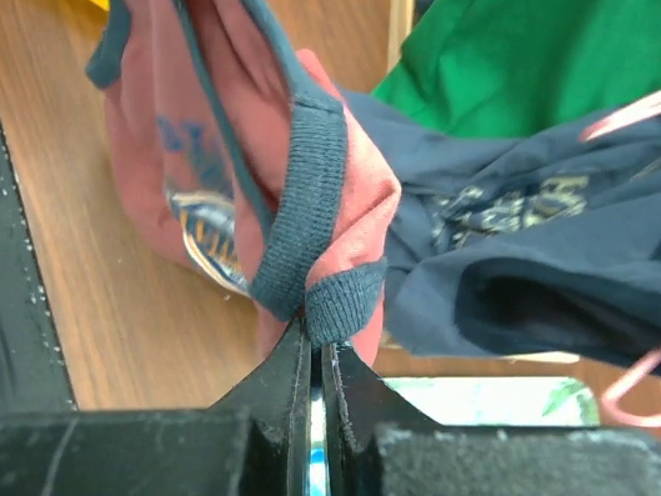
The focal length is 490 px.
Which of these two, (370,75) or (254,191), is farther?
(370,75)

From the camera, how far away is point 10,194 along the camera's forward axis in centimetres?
45.8

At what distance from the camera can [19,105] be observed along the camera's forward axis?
0.478 metres

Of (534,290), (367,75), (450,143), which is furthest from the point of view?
(367,75)

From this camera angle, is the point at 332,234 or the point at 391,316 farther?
the point at 391,316

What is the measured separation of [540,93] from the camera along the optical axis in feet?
1.613

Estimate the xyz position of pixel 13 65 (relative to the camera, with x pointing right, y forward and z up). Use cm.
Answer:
(-31.5, 48.5, 18.1)

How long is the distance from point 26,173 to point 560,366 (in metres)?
0.642

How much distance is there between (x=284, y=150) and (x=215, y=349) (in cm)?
36.9

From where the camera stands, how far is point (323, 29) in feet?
1.997

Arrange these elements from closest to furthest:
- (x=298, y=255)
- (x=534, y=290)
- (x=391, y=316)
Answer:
(x=298, y=255), (x=534, y=290), (x=391, y=316)

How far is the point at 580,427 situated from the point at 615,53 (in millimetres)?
511

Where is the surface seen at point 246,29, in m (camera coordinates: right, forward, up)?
(-0.028, 0.163, 0.072)

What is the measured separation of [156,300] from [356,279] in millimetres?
403

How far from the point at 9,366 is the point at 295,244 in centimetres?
42.1

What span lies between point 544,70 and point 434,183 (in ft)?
0.478

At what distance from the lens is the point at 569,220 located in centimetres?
42.4

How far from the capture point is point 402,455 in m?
0.033

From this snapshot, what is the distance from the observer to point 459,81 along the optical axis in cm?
51.2

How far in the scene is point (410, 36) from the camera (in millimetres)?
521

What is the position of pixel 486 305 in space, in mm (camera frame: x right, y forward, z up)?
(127, 400, -47)

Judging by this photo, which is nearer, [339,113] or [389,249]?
[339,113]

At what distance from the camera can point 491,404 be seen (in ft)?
1.864
